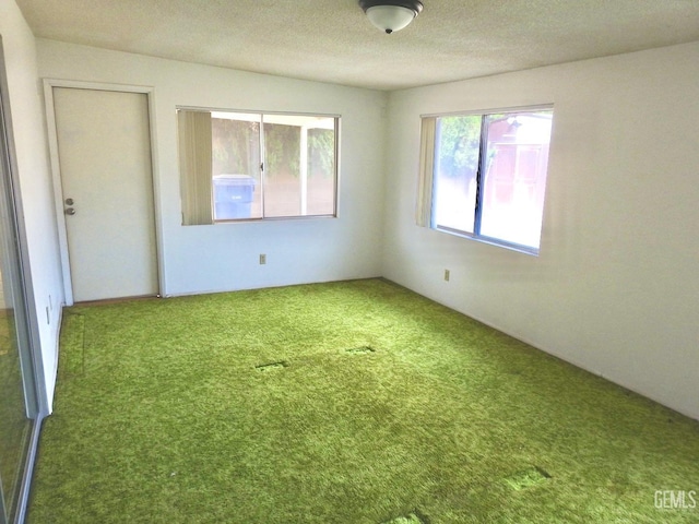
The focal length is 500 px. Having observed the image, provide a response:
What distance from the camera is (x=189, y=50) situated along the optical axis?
436 cm

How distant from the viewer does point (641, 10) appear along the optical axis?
95.0 inches

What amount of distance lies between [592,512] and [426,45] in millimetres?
2960

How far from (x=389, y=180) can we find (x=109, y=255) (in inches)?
128

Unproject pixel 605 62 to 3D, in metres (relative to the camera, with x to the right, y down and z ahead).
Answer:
(1.78, -1.38, 3.45)

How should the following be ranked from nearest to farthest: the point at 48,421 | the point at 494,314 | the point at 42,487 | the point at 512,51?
the point at 42,487, the point at 48,421, the point at 512,51, the point at 494,314

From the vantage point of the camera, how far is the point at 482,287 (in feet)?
15.6

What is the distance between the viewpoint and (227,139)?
5.31 m

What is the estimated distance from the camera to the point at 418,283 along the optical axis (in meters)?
5.73

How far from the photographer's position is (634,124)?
3.31m

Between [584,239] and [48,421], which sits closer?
[48,421]

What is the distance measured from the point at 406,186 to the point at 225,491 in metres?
4.17

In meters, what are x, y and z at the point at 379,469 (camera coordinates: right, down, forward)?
(0.15, 1.05, 2.52)

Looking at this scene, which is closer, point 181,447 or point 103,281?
point 181,447

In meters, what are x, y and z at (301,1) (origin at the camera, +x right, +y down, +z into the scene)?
(-0.26, -1.42, 2.71)

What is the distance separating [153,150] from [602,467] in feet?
15.1

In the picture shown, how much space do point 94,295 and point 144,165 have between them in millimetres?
1417

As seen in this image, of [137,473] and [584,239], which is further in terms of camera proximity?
[584,239]

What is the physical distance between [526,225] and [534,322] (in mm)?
850

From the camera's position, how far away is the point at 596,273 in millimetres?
3637

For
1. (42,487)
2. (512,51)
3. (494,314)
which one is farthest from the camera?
(494,314)

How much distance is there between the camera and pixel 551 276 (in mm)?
4023

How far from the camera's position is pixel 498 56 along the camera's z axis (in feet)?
12.0
